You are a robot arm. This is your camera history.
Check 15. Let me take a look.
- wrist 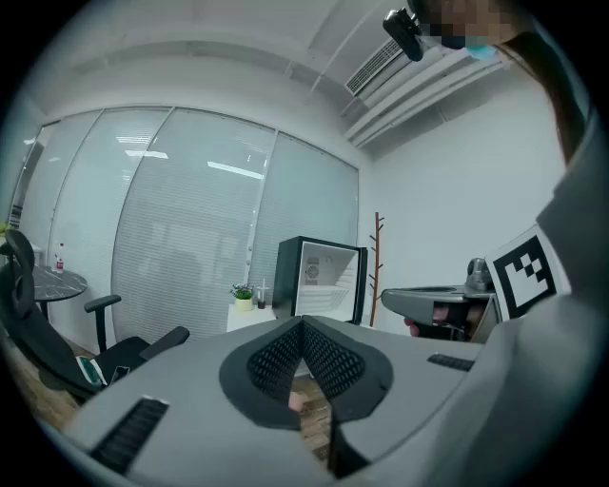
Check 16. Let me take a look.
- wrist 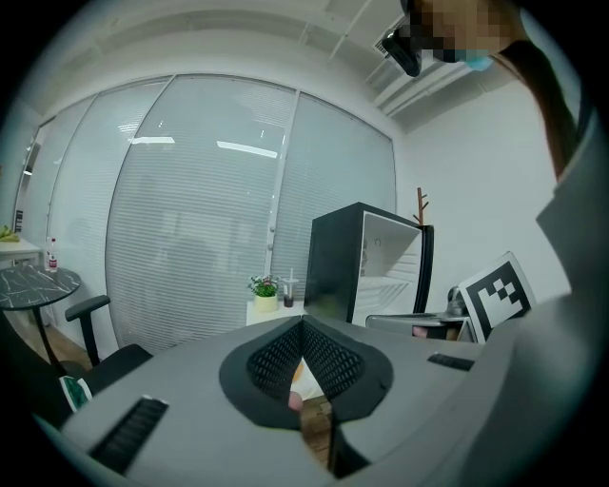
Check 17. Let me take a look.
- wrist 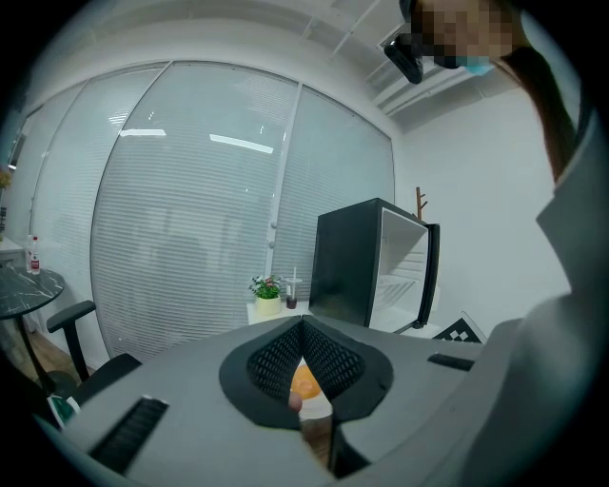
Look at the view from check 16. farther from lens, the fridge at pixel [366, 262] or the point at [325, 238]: The fridge at pixel [366, 262].
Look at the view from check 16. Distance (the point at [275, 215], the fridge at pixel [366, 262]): 56 cm.
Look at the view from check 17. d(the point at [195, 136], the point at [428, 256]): 132 cm.
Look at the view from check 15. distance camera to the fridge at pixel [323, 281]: 95 cm.
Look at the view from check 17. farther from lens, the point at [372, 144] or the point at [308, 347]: The point at [372, 144].
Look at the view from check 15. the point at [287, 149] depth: 125 cm.
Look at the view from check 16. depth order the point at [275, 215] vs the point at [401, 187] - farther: The point at [401, 187].
